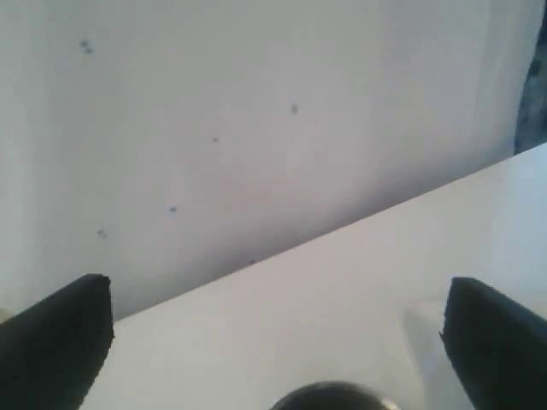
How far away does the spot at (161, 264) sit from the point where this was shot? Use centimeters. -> About 47.1 centimeters from the camera.
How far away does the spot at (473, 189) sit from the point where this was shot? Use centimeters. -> About 55.1 centimeters from the camera.
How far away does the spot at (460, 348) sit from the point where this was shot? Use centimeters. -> About 11.1 centimeters from the camera.
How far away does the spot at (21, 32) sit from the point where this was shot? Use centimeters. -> About 31.1 centimeters from the camera.
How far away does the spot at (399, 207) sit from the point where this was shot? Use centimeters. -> About 53.5 centimeters from the camera.
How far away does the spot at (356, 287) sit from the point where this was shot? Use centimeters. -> About 43.4 centimeters from the camera.
